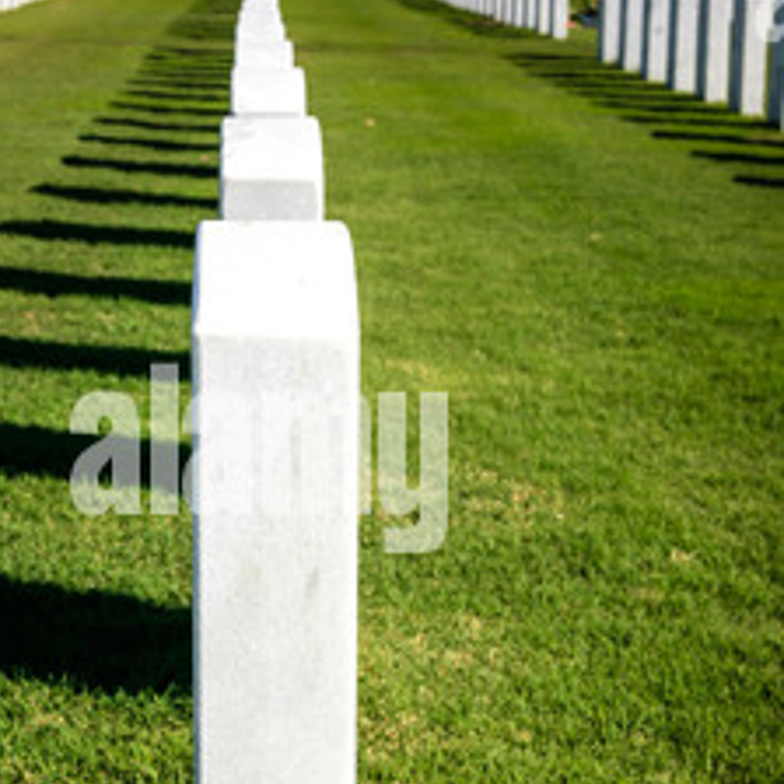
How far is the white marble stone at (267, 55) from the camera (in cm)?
625.8
